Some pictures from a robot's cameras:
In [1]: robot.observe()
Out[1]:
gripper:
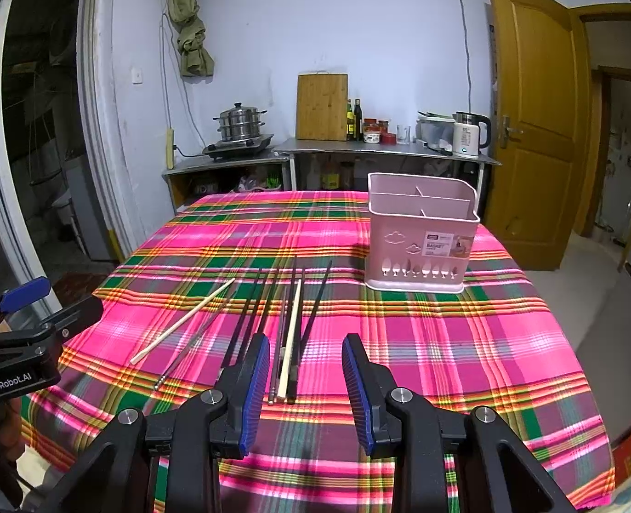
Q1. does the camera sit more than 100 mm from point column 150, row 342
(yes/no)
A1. Yes

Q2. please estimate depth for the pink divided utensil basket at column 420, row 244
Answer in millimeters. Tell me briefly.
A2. Estimated at 346 mm.

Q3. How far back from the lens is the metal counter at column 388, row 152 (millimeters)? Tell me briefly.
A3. 1305 mm, roughly.

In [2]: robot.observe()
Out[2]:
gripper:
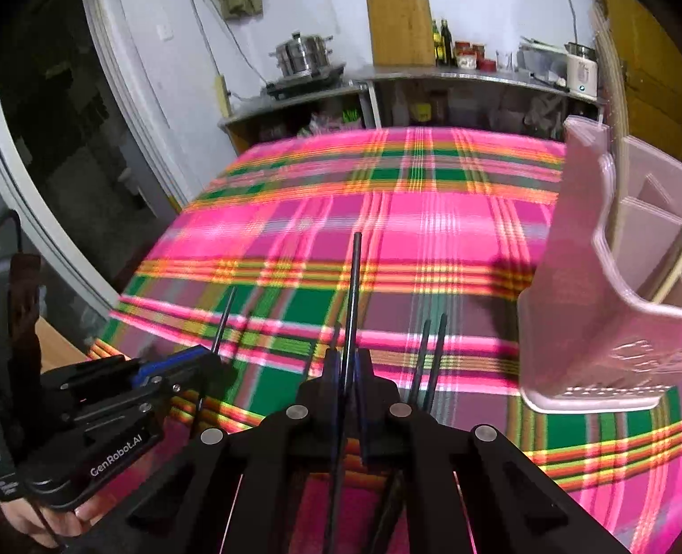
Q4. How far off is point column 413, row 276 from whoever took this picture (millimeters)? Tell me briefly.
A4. Roughly 216 mm from the viewpoint.

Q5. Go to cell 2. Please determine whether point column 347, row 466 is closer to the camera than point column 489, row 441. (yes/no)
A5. No

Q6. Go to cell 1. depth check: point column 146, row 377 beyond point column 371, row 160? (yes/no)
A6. No

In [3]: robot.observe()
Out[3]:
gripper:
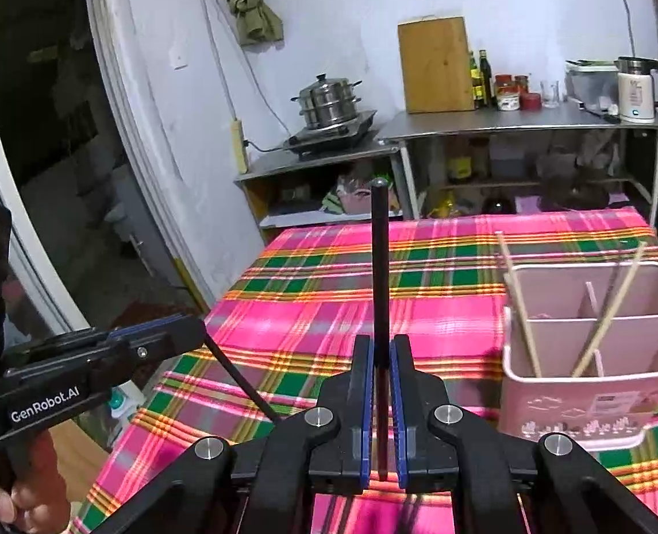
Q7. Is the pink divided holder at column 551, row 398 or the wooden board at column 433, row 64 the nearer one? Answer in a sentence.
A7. The pink divided holder is nearer the lens.

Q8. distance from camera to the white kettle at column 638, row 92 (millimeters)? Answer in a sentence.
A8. The depth is 733 mm.

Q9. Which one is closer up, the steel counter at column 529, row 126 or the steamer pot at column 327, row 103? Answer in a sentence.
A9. The closer one is the steel counter.

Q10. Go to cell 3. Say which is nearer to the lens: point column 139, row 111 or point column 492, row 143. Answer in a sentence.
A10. Point column 139, row 111 is closer to the camera.

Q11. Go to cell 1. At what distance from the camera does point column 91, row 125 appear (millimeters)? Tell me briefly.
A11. 972 mm.

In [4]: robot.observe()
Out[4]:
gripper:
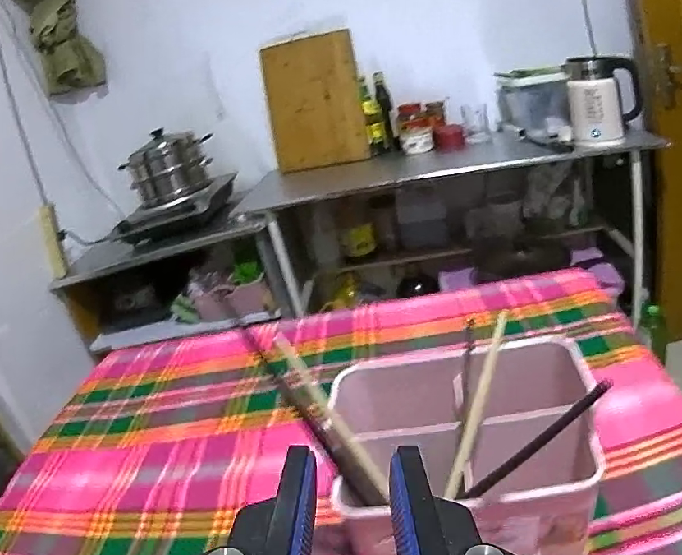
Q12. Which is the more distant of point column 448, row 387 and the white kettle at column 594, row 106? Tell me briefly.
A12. The white kettle at column 594, row 106, I'd say.

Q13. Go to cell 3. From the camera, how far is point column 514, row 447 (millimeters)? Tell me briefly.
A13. 65 mm.

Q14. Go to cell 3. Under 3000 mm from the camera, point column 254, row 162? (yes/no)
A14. Yes

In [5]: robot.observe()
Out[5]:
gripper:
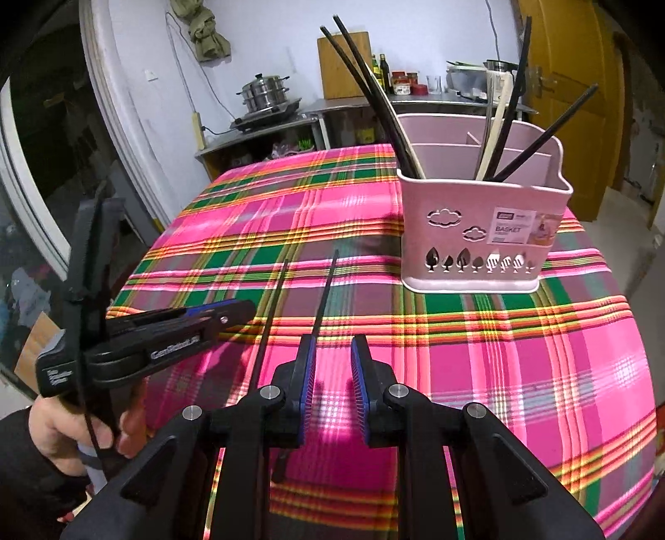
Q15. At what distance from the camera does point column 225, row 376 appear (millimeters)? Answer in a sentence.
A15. I'd estimate 208 mm.

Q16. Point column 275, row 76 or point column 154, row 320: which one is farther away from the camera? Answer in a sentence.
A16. The farther one is point column 275, row 76.

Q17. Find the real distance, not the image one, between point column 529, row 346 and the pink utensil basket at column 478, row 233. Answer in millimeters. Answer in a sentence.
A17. My estimate is 106 mm.

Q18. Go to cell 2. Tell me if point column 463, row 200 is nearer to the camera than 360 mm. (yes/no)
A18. Yes

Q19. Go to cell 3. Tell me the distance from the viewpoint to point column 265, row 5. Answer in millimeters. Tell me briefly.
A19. Approximately 1424 mm.

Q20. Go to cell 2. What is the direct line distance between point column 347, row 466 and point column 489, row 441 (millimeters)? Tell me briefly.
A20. About 107 mm, straight-line.

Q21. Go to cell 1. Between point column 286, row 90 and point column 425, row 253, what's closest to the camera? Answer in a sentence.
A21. That would be point column 425, row 253.

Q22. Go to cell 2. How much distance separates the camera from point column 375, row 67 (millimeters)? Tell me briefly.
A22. Looks like 1115 mm.

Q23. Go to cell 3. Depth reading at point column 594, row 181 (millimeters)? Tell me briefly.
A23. Roughly 1165 mm.

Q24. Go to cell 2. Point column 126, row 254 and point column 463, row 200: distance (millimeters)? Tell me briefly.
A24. Looks like 2645 mm.

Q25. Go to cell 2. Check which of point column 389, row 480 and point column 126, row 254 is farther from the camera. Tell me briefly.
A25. Looks like point column 126, row 254.

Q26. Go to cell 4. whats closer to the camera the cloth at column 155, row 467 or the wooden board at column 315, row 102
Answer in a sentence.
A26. Pretty sure it's the cloth.

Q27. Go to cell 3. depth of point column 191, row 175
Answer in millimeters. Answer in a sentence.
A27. It's about 1314 mm away.

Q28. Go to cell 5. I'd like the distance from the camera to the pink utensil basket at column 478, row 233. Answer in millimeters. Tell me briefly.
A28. Approximately 173 mm.

